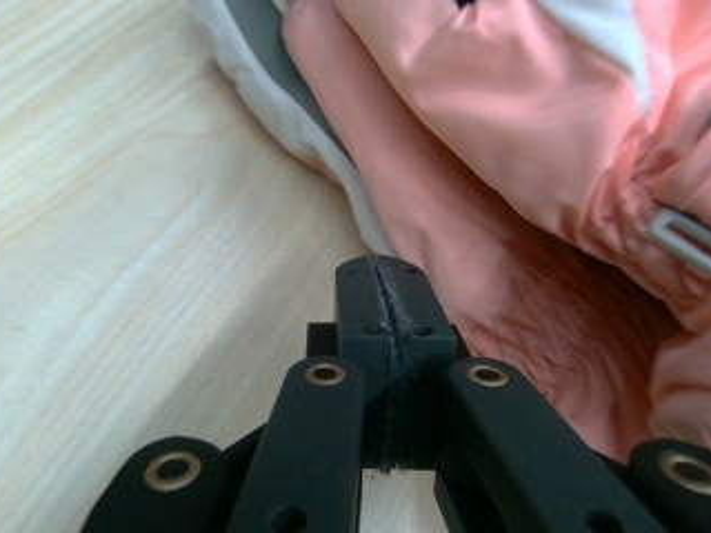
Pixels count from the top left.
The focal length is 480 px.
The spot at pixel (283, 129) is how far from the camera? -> That's 15.5 centimeters.
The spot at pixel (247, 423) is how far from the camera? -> That's 12.0 centimeters.
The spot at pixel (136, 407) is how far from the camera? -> That's 11.5 centimeters.
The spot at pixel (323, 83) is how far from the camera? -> That's 14.3 centimeters.
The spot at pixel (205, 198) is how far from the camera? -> That's 14.5 centimeters.
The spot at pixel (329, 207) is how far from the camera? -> That's 15.6 centimeters.
